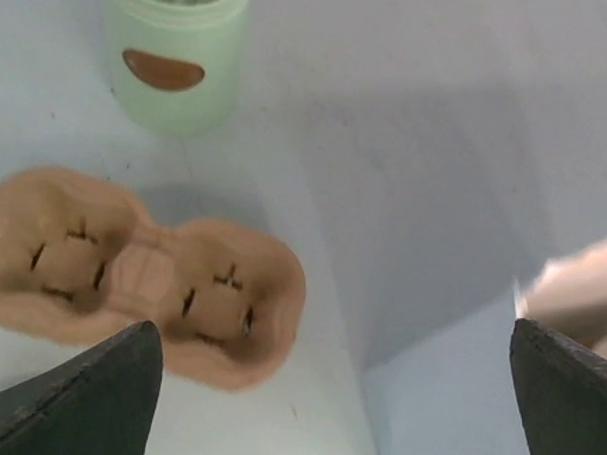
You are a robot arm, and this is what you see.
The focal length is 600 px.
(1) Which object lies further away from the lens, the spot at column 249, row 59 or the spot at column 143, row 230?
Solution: The spot at column 249, row 59.
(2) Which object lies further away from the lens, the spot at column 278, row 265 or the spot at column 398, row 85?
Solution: The spot at column 398, row 85.
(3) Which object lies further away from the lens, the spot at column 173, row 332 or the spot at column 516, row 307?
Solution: The spot at column 173, row 332.
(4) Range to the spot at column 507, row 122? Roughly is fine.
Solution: 610 mm.
